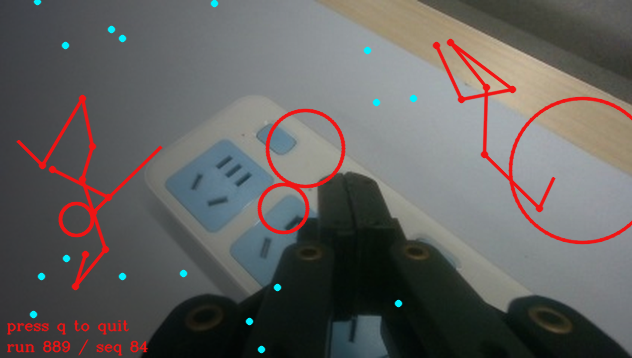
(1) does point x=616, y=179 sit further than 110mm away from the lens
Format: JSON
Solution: {"answer": true}
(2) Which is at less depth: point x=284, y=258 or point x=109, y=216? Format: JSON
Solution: {"answer": "point x=284, y=258"}
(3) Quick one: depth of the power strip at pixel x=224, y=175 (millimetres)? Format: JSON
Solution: {"answer_mm": 139}
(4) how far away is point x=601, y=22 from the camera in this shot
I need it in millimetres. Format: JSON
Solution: {"answer_mm": 1277}
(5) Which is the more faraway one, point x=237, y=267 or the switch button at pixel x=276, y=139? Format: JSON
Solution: {"answer": "switch button at pixel x=276, y=139"}
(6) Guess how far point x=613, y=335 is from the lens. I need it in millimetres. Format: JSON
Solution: {"answer_mm": 140}
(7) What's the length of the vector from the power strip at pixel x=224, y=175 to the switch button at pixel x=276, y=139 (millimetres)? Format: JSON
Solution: {"answer_mm": 29}
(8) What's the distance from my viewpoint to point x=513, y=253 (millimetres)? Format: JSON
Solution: {"answer_mm": 157}
